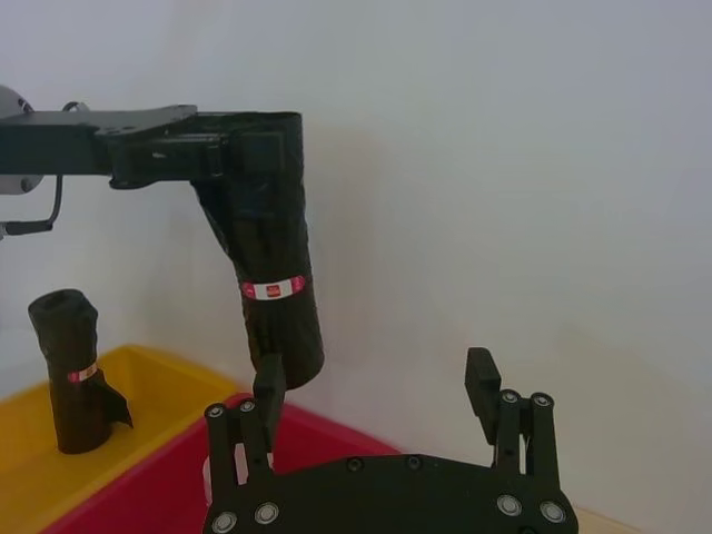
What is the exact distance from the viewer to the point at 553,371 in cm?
26.9

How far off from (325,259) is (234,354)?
0.163 m

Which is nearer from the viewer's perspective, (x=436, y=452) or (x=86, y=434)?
(x=436, y=452)

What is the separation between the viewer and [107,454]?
43.3 centimetres

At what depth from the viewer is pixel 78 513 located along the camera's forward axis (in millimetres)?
288

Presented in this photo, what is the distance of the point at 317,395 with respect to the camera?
15.36 inches

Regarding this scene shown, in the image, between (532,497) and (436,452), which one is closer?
(532,497)

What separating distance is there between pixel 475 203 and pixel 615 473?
0.185m

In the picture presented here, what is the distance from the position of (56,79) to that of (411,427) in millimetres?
504

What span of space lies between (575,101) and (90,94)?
1.477 feet

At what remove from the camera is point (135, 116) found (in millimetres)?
222

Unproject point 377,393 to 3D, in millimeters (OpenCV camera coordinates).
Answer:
(16, 102, 353)

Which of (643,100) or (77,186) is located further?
(77,186)

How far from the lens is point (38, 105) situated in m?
0.500

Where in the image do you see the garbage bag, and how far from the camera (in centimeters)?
(272, 268), 23.8 centimeters

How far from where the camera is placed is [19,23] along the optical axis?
46.7 cm

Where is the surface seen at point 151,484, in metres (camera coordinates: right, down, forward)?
(-0.159, 0.168, 0.334)

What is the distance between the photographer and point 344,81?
295 mm
